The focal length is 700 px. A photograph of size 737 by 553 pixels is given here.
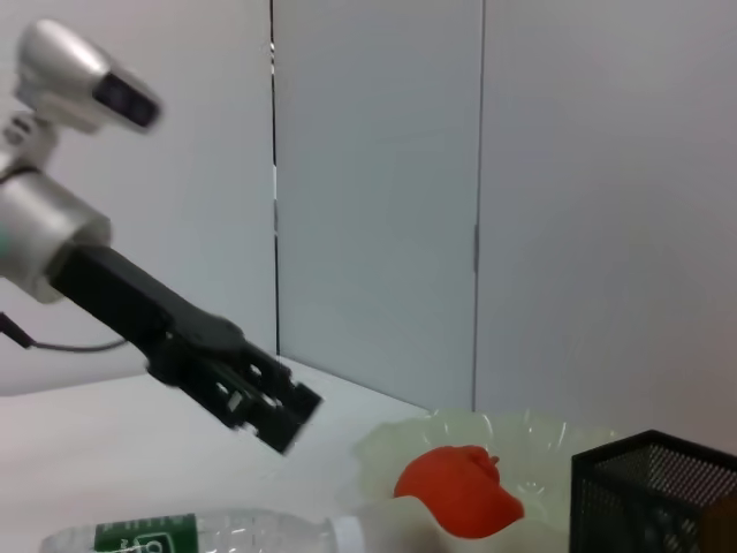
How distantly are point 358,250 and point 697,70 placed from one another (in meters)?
0.437

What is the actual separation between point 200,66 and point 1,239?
1.758 feet

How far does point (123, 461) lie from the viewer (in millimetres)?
632

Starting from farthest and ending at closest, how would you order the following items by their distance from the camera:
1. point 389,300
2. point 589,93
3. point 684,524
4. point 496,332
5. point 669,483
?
point 389,300, point 496,332, point 589,93, point 669,483, point 684,524

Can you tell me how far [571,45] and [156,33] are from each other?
20.56 inches

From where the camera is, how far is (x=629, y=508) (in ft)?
1.103

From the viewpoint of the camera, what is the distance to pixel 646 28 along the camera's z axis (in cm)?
53.1

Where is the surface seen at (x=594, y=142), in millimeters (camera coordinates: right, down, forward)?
(179, -111, 574)

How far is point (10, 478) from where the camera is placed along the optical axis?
0.591m

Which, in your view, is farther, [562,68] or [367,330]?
[367,330]

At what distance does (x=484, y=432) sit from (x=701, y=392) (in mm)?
170

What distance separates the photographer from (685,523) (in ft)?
1.032

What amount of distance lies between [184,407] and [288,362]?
217mm

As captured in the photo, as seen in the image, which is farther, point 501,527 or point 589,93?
point 589,93

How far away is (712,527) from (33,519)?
458 mm

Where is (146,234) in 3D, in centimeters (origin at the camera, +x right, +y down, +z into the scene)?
(-29.2, -5.6, 89.1)

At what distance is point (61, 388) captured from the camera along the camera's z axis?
0.851 m

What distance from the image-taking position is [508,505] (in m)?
0.447

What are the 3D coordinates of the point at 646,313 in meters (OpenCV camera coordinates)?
(0.213, 0.028, 0.554)

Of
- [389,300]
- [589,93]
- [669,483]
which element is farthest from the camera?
[389,300]

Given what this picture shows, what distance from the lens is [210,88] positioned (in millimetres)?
910

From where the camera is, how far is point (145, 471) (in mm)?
609

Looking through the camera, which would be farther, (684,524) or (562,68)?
(562,68)
